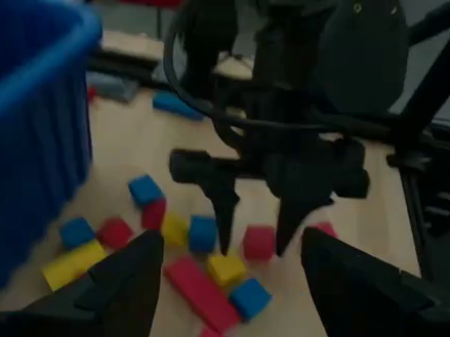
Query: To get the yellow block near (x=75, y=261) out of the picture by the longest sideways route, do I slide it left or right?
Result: Right.
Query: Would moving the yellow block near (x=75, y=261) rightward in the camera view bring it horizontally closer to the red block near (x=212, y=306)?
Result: Yes.
